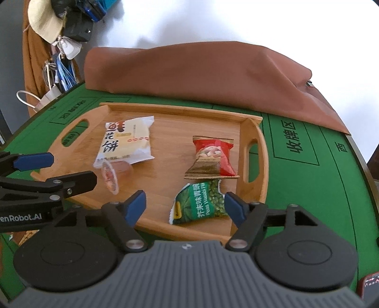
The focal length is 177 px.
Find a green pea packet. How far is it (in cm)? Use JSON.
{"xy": [201, 204], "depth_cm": 19.0}
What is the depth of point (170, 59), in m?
0.45
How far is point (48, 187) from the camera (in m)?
0.09
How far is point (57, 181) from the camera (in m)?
0.11
